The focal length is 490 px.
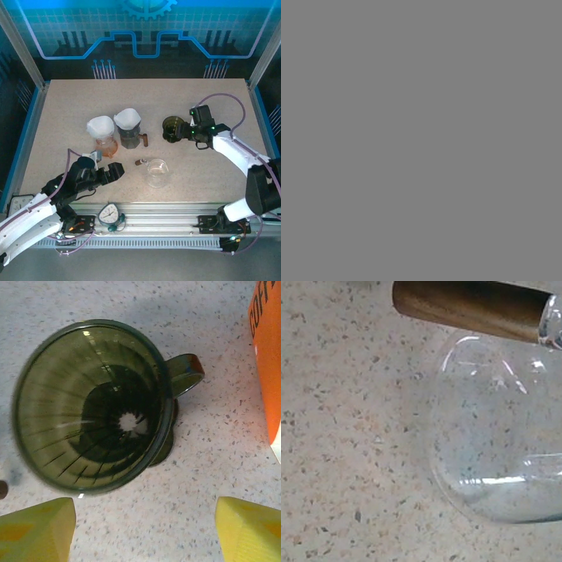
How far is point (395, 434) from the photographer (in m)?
0.246

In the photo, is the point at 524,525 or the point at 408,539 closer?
the point at 408,539

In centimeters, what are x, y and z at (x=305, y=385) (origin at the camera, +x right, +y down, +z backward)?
(-4.9, -1.5, -20.7)

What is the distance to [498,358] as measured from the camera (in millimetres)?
305

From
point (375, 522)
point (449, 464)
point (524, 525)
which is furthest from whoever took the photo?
point (524, 525)

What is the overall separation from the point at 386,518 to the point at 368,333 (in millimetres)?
89

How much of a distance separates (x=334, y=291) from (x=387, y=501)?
10.3cm

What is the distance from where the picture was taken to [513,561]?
321mm

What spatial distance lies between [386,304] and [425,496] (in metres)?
0.101

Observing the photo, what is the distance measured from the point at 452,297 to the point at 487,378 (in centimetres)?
11.5

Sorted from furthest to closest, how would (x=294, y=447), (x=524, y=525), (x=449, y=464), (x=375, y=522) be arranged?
(x=524, y=525)
(x=449, y=464)
(x=375, y=522)
(x=294, y=447)

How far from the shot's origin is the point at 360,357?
22.8 centimetres

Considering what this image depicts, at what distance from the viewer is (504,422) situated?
31.2 cm

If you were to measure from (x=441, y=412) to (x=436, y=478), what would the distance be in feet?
0.114

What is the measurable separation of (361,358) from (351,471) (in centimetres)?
5.2

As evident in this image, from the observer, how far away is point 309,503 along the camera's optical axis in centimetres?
21.1

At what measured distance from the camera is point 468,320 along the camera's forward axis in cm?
19.0

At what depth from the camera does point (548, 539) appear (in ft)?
1.154

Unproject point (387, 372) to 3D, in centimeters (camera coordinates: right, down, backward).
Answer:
(-1.7, -2.4, -24.1)

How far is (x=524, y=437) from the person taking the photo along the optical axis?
32.9cm

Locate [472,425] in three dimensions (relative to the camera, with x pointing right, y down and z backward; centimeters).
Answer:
(2.9, 0.2, -28.9)

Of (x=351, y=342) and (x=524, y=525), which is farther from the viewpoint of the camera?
(x=524, y=525)
